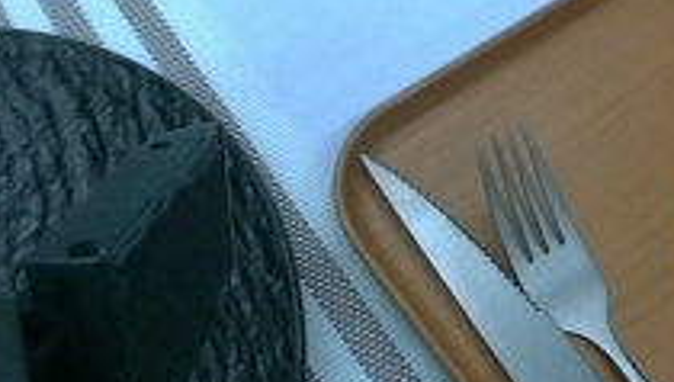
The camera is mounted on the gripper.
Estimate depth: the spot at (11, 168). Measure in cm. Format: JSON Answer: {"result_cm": 21.2}
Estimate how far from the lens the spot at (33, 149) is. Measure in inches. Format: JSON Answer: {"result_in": 8.4}
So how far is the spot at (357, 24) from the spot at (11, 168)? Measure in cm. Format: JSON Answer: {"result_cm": 12.2}
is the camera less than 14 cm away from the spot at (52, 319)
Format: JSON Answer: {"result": true}
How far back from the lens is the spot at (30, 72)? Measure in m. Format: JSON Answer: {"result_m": 0.218}
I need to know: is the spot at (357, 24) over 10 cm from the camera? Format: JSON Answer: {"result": true}
